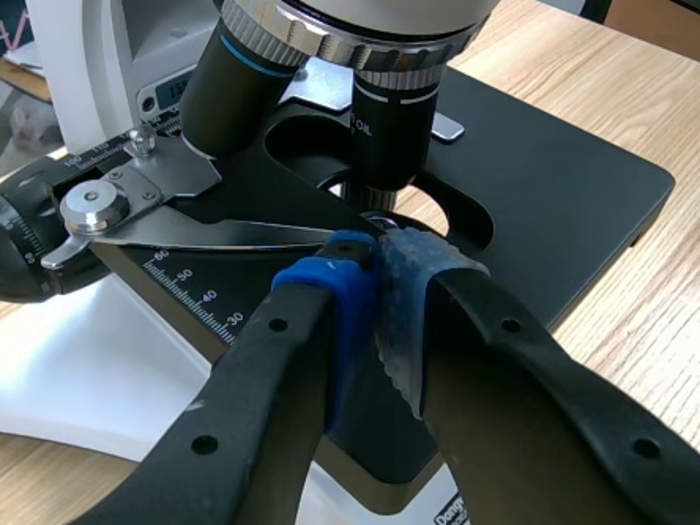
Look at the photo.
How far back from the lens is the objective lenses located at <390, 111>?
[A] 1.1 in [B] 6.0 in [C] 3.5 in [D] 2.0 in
B

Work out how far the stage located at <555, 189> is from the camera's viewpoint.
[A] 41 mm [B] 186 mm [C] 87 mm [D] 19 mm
B

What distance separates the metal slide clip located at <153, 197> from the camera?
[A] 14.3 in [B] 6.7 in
B

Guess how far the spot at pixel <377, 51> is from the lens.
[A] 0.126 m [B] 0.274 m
A

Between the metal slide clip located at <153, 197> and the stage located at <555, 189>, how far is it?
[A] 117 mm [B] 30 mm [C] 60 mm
A

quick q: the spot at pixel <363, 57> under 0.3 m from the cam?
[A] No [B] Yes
B

